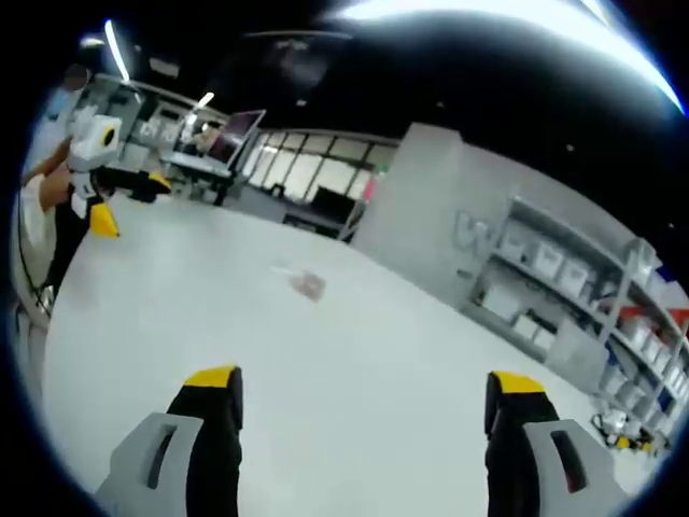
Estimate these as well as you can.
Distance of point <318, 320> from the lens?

Roughly 35.0 centimeters from the viewpoint.

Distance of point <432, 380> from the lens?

Roughly 31.7 centimeters from the viewpoint.

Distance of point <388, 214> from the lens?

Roughly 290.5 centimeters from the viewpoint.

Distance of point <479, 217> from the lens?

Roughly 243.5 centimeters from the viewpoint.

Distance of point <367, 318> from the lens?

Roughly 45.3 centimeters from the viewpoint.

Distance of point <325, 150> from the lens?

Roughly 437.6 centimeters from the viewpoint.

